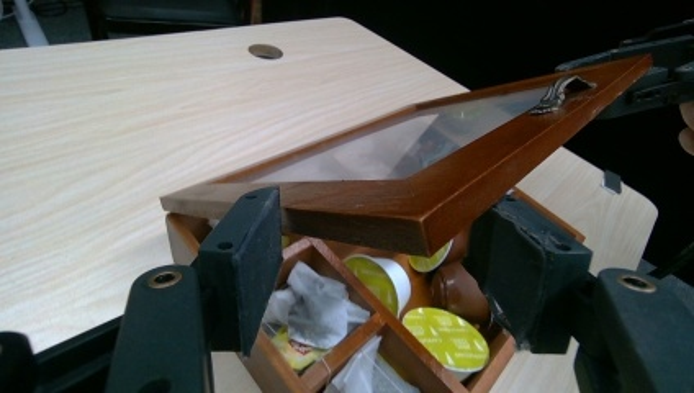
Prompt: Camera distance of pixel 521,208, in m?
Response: 0.086 metres

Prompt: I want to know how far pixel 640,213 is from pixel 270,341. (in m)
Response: 0.478 metres

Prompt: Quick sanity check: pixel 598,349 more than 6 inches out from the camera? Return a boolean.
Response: False

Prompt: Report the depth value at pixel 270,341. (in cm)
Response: 17.9 centimetres

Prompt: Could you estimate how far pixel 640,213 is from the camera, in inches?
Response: 17.1 inches

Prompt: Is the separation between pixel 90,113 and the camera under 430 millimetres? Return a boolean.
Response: True

